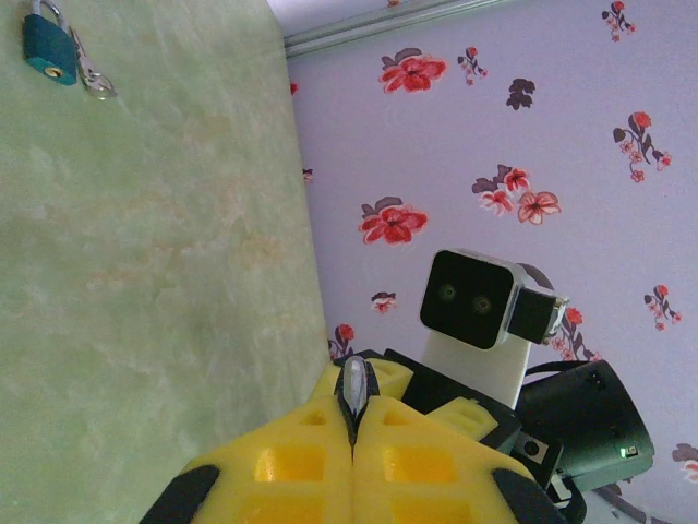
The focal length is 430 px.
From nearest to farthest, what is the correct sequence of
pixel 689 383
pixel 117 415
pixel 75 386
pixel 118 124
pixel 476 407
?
pixel 476 407
pixel 75 386
pixel 117 415
pixel 118 124
pixel 689 383

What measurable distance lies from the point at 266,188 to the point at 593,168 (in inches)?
21.13

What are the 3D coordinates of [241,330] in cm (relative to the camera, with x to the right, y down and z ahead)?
(-9.9, 6.3, 39.5)

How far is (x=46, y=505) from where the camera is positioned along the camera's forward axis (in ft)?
0.594

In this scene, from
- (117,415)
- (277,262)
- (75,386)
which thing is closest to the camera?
(75,386)

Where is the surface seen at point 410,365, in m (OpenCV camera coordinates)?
(0.031, 0.051, 0.213)

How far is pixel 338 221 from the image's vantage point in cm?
76.8

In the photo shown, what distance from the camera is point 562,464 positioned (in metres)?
0.233

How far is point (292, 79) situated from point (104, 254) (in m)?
0.662

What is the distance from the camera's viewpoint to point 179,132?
1.139ft

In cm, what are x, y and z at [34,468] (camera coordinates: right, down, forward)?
(-13.2, 8.7, 17.9)

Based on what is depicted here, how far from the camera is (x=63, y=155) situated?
22.4cm

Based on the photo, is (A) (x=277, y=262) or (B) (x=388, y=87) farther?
(B) (x=388, y=87)

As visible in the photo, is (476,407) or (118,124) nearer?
(476,407)

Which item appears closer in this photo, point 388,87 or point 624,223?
point 624,223

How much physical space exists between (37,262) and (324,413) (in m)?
0.183

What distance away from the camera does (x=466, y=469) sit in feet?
0.206

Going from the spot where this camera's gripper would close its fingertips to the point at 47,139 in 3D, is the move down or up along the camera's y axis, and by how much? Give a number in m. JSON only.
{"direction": "up", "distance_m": 0.092}

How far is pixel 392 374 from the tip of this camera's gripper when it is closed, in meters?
0.096

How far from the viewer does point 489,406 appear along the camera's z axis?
0.183 m

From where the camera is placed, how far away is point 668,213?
0.675 meters

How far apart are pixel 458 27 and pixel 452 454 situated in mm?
841

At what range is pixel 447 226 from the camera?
735mm

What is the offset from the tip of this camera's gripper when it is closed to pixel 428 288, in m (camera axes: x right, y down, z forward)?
(0.038, -0.016, 0.118)

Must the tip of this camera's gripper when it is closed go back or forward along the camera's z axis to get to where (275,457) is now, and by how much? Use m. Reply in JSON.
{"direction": "back", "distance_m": 0.024}

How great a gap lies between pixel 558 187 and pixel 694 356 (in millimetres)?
330

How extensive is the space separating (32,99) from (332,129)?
2.003 ft
